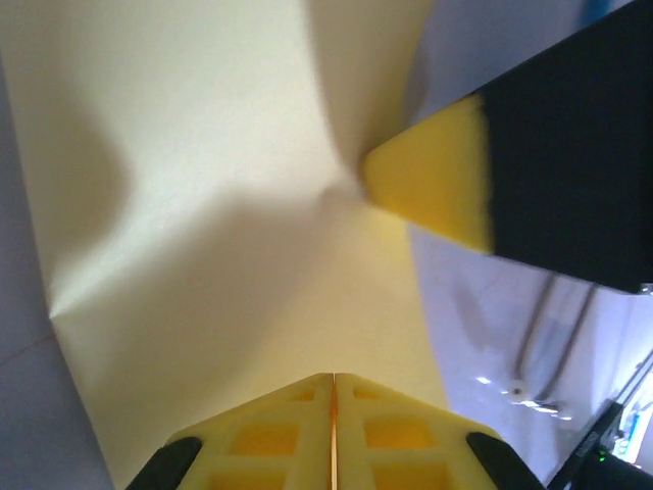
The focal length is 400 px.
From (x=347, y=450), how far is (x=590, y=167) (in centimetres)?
7.1

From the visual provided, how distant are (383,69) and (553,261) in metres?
0.07

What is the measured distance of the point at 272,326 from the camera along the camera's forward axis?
0.351 ft

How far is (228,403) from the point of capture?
4.06 inches

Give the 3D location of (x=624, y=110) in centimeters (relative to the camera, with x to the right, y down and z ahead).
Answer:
(5.7, -2.5, 7.6)

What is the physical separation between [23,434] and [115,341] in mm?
22

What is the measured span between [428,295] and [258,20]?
108 mm

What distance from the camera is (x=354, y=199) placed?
11.6cm

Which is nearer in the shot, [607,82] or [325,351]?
[607,82]

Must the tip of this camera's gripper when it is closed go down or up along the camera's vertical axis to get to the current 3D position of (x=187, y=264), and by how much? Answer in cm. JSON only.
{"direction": "up", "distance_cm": 3.0}

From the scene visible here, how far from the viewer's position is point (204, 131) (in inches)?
3.27

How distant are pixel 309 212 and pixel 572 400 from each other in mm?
330

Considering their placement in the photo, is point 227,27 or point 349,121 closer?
point 227,27

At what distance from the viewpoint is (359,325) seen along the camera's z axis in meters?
0.13

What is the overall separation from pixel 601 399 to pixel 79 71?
501 millimetres

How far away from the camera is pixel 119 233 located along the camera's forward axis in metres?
0.08

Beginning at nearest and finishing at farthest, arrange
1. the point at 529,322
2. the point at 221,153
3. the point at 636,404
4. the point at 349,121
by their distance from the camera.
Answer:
the point at 221,153 → the point at 349,121 → the point at 529,322 → the point at 636,404

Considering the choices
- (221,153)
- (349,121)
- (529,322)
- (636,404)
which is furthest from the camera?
(636,404)

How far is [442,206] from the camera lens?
94mm

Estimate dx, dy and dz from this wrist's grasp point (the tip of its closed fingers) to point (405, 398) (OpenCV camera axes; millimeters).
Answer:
(13, -5, -17)

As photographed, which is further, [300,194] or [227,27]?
[300,194]

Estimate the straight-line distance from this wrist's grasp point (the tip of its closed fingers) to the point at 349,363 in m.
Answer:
0.04

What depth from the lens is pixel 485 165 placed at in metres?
0.09

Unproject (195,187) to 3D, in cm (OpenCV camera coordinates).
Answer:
(-2.8, -1.2, 8.5)

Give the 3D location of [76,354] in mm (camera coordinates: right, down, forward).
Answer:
(-49, 21, 77)

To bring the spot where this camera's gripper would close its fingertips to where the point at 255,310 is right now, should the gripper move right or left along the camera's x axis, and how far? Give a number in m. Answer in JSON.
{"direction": "left", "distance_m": 0.020}

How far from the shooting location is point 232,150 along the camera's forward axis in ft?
0.29
